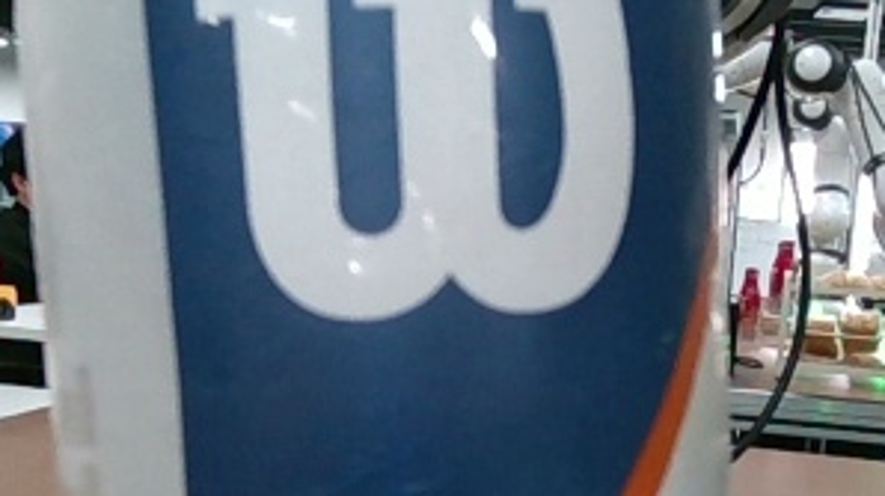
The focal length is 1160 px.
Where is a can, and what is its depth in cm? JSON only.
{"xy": [414, 396], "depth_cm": 8.9}
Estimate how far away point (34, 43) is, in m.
0.096
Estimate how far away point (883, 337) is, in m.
1.936
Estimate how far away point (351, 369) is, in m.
0.088
